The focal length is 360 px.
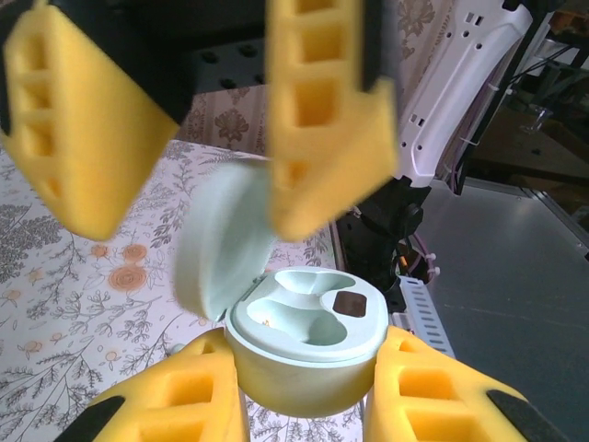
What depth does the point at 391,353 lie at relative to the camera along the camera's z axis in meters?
0.08

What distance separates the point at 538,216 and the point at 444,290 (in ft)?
1.41

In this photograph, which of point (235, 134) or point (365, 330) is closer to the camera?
point (365, 330)

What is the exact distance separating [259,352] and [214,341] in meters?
0.01

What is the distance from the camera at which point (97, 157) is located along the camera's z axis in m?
0.11

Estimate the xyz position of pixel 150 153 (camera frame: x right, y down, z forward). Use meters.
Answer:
(-0.053, -0.025, 0.129)

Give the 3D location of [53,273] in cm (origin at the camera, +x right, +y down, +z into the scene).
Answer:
(-26.4, 5.7, 38.4)

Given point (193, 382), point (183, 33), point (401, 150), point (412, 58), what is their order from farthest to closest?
1. point (412, 58)
2. point (401, 150)
3. point (183, 33)
4. point (193, 382)

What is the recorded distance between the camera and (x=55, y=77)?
96 millimetres

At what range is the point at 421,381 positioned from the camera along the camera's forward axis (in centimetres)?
6.8

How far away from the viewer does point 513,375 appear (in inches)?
16.73

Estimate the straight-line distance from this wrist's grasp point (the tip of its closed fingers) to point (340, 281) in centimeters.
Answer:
2.3

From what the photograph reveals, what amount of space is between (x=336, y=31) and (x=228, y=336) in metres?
0.07

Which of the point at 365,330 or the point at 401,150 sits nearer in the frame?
the point at 365,330

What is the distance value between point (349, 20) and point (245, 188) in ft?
0.14

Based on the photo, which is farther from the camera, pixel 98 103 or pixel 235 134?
pixel 235 134

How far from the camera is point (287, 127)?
0.08m

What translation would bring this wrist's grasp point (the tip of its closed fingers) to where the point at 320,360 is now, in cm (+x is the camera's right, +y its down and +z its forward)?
(0.3, -0.6, -2.0)

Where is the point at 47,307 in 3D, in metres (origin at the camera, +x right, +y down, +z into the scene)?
(-0.249, 0.085, 0.353)

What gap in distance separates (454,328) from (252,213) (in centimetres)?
45.1

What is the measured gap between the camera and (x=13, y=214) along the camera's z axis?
0.44 metres

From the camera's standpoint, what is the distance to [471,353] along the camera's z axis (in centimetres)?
43.6

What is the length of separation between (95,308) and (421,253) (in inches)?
17.58

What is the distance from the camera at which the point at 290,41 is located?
0.08 meters

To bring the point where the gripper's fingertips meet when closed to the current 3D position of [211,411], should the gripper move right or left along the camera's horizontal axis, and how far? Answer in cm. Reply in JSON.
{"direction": "left", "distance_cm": 1.6}

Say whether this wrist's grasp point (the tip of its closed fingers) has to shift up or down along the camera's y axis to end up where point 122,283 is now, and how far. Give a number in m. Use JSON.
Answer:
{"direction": "down", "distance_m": 0.034}

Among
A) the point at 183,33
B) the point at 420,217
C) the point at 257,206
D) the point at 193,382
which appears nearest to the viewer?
the point at 193,382
